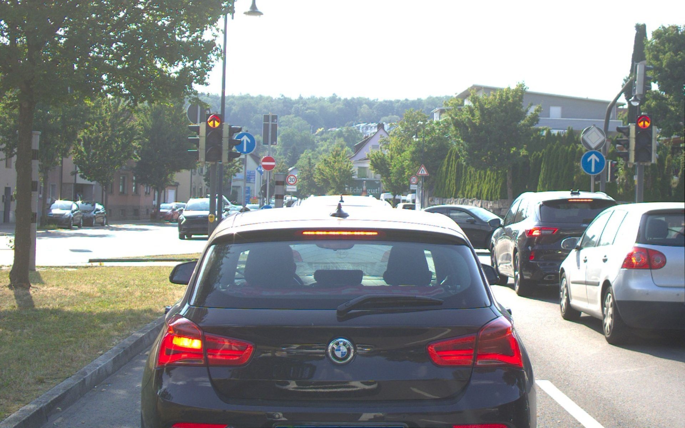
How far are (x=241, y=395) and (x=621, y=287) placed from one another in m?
8.24

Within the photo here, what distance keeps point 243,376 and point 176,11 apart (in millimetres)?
12515

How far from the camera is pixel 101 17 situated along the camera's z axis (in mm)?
15210

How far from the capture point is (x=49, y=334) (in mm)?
12230

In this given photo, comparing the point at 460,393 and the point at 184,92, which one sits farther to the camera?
the point at 184,92

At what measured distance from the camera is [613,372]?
10.8 m

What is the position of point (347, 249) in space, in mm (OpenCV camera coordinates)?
(30, 169, 5210)

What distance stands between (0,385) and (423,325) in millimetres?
4814

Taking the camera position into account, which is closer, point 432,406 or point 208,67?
point 432,406

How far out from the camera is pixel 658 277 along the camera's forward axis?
12.0 m

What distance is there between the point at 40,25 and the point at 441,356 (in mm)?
11325

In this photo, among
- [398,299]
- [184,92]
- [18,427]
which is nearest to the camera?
[398,299]

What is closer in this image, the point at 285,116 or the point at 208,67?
the point at 208,67

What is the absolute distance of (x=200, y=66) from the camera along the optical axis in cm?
1717

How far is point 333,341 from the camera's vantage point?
4.87 meters

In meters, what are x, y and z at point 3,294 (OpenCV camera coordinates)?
(-4.58, 1.15, 16.61)

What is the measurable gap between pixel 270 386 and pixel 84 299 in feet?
39.3

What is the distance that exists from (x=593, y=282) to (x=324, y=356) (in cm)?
960

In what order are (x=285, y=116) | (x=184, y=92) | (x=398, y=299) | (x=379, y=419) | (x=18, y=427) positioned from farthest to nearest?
(x=285, y=116) > (x=184, y=92) > (x=18, y=427) > (x=398, y=299) > (x=379, y=419)

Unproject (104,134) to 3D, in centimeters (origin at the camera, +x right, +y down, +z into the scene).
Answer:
(-1470, -464, 7611)

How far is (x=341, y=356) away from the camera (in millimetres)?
4915

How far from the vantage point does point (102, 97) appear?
16.1m

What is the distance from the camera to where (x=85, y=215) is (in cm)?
6626
